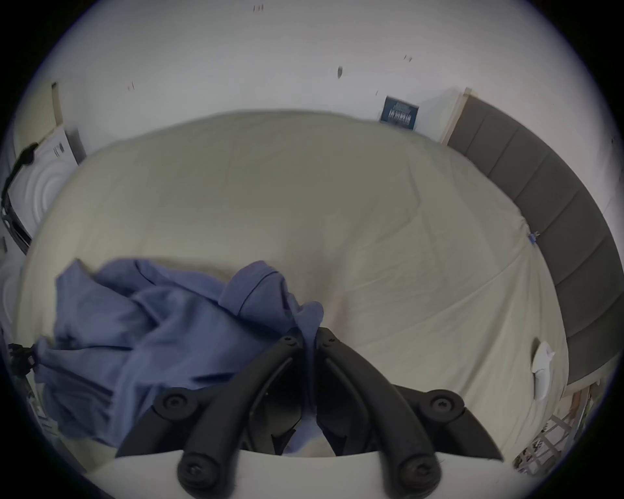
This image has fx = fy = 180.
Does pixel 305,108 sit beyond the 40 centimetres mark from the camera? Yes.
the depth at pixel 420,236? 24.5 centimetres.
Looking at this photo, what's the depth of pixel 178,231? 20.8 centimetres.
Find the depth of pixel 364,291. 19.2 centimetres.
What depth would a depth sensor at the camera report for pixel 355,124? 52.7 centimetres.
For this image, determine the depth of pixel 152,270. 14.6 centimetres.
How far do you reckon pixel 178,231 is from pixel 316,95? 74.6 centimetres.
